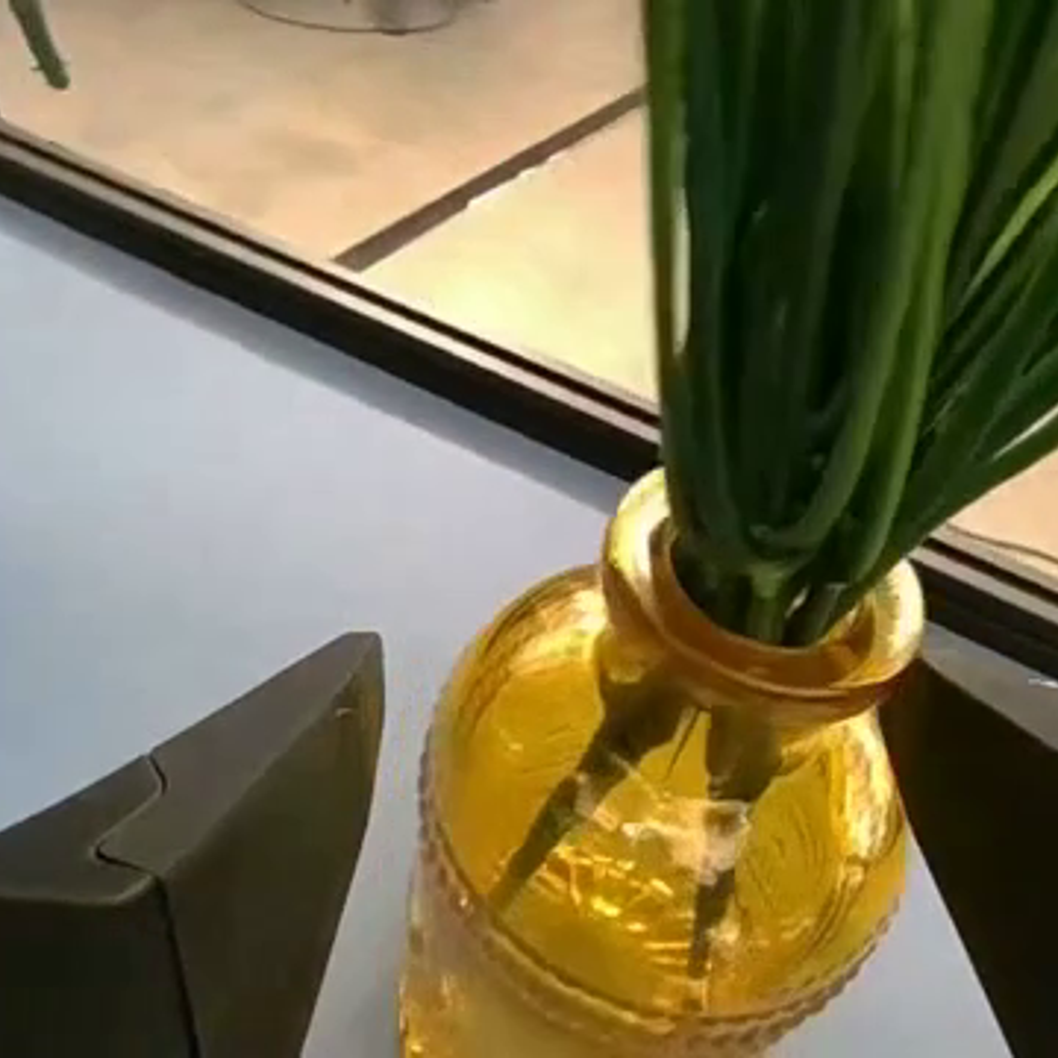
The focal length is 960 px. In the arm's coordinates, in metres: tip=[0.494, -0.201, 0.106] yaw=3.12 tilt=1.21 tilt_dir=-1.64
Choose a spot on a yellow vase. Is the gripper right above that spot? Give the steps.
Yellow vase: at (665, 836)
Going straight down, the gripper lands at: (656, 681)
Error right in the picture ≈ 0.001 m
Error up in the picture ≈ -0.017 m
Picture right, in the arm's axes = (cos(yaw), sin(yaw)) = (cos(3.12), sin(3.12)) = (-1.000, 0.022)
Picture up, in the arm's axes = (-sin(yaw), cos(yaw)) = (-0.022, -1.000)
Move = error right × picture right + error up × picture up = 0.001 × (-1.000, 0.022) + (-0.017) × (-0.022, -1.000) = (-0.001, 0.017) m
Target = tip + move = (0.494, -0.201) + (-0.001, 0.017) = (0.493, -0.184) m
Length of the move = √((-0.001)² + 0.017²) = 0.017 m
Lined up (within 0.02 m)? 0.017 < 0.02, so yes
